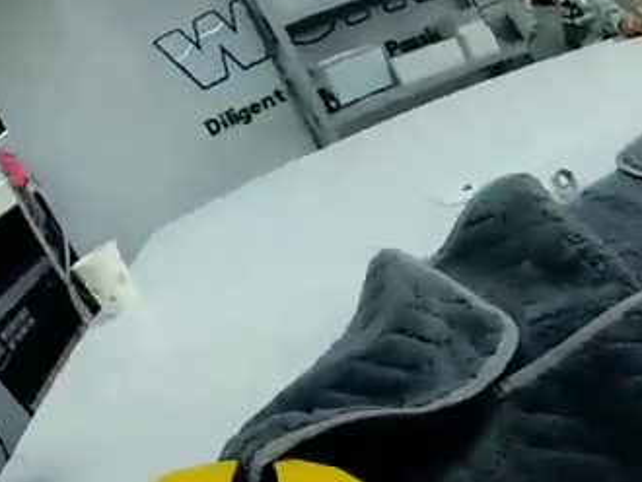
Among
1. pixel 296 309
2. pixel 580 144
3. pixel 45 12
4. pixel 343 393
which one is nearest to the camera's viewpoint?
pixel 343 393

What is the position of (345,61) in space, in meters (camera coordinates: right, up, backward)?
(0.163, 0.987, -2.121)

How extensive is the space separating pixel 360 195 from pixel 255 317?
23.9cm

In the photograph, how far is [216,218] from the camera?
756 millimetres

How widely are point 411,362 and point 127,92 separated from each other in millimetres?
2592

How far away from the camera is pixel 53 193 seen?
2.181 m

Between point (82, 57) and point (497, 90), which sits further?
point (82, 57)

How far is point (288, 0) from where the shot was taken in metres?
1.922

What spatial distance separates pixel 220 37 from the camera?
7.558ft

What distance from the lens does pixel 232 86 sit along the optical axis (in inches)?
94.55

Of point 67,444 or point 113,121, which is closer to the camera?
point 67,444

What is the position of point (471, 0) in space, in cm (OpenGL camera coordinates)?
(114.3, 171.1, -245.2)

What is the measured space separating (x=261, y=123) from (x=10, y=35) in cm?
180.3

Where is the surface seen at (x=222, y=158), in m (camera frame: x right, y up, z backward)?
(-0.601, 0.525, -2.497)

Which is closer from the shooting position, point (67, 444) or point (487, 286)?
point (487, 286)

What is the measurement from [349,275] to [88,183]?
244.9 centimetres

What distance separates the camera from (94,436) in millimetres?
251

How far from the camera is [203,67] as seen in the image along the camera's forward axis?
2.333m

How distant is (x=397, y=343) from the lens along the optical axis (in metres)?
0.180

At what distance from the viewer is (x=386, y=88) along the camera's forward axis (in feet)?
7.235

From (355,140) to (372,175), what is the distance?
13.24 inches

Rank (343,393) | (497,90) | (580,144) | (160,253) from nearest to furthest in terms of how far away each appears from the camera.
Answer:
(343,393) → (580,144) → (160,253) → (497,90)

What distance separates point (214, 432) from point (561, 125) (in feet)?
1.678
